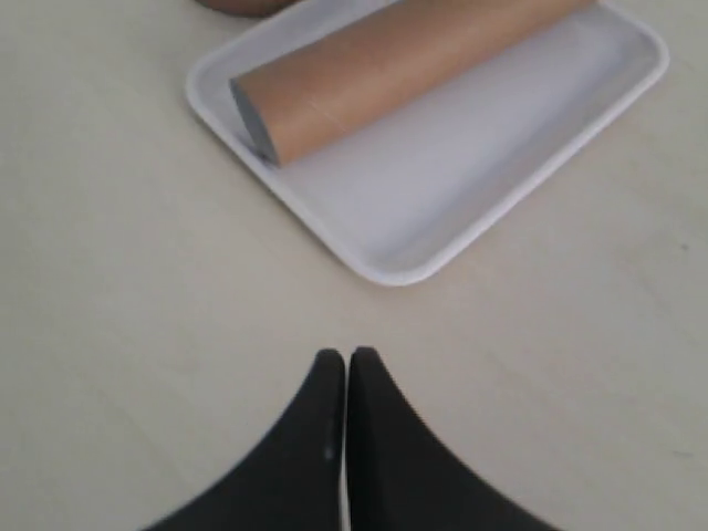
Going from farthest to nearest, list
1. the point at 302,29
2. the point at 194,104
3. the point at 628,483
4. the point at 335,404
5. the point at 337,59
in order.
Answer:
1. the point at 302,29
2. the point at 194,104
3. the point at 337,59
4. the point at 628,483
5. the point at 335,404

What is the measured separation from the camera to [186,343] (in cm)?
27.0

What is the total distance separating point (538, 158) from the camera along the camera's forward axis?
334 mm

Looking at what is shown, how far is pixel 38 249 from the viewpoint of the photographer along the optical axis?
0.297 m

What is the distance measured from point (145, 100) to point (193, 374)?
18.7 cm

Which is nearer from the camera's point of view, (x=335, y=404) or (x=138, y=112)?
(x=335, y=404)

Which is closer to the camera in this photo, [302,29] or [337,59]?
[337,59]

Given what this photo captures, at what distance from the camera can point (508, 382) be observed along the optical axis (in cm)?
26.4

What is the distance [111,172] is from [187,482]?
0.183 metres

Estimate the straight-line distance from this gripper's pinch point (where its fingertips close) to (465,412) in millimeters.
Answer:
154

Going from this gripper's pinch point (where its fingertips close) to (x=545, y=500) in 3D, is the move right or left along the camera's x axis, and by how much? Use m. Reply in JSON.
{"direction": "right", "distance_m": 0.084}

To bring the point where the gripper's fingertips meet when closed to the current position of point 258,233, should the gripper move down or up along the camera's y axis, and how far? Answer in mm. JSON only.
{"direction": "up", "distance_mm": 36}

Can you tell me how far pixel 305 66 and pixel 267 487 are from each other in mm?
257

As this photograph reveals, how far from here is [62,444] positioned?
0.246 m

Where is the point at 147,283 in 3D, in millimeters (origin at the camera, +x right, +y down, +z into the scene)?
(-107, 22, 286)

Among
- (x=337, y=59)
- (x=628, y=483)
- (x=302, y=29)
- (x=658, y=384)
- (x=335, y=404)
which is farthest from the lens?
(x=302, y=29)

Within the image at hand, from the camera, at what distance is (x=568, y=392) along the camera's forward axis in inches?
10.33

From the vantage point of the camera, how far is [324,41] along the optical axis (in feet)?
1.006

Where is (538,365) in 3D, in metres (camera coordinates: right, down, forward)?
(0.091, 0.061, 0.269)

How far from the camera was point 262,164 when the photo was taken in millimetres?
323

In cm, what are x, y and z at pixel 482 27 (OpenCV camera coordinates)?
(7.7, -12.7, 32.4)

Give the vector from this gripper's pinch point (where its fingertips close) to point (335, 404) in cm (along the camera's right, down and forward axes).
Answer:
(-0.2, -0.5, -2.9)

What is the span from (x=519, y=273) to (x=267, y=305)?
5.34 inches

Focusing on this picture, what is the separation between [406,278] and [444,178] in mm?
76

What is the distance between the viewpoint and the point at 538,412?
0.257 meters

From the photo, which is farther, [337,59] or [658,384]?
[337,59]

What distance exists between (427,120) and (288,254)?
12.9 centimetres
